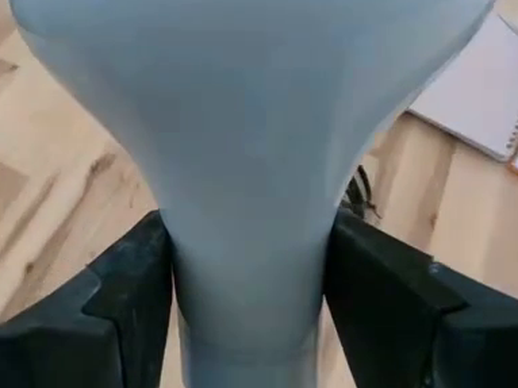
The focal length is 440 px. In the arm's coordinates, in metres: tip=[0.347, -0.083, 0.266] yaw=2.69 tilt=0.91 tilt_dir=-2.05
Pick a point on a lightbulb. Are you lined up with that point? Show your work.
Lightbulb: pixel (245, 35)
Spot straight below the gripper: (242, 235)
Gap right in the picture ≈ -0.007 m
Gap up in the picture ≈ 0.003 m
Picture right, in the arm's axes = (cos(yaw), sin(yaw)) = (cos(2.69), sin(2.69)) = (-0.900, 0.436)
Picture up, in the arm's axes = (-sin(yaw), cos(yaw)) = (-0.436, -0.900)
Move = gap right × picture right + gap up × picture up = -0.007 × (-0.900, 0.436) + 0.003 × (-0.436, -0.900) = (0.005, -0.006) m
New position = tip + move = (0.347, -0.083) + (0.005, -0.006) = (0.352, -0.089) m
Distance to move = √(0.005² + (-0.006)²) = 0.008 m
Lined up (within 0.02 m)? 0.008 < 0.02, so yes
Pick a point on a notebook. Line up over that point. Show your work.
Notebook: pixel (479, 103)
Spot straight below the gripper: (242, 235)
Gap right in the picture ≈ 0.286 m
Gap up in the picture ≈ 0.247 m
Picture right, in the arm's axes = (cos(yaw), sin(yaw)) = (cos(2.69), sin(2.69)) = (-0.900, 0.436)
Picture up, in the arm's axes = (-sin(yaw), cos(yaw)) = (-0.436, -0.900)
Move = gap right × picture right + gap up × picture up = 0.286 × (-0.900, 0.436) + 0.247 × (-0.436, -0.900) = (-0.365, -0.098) m
New position = tip + move = (0.347, -0.083) + (-0.365, -0.098) = (-0.018, -0.181) m
Distance to move = √((-0.365)² + (-0.098)²) = 0.378 m
Lined up before the move (within 0.02 m)? 0.378 ≥ 0.02, so no
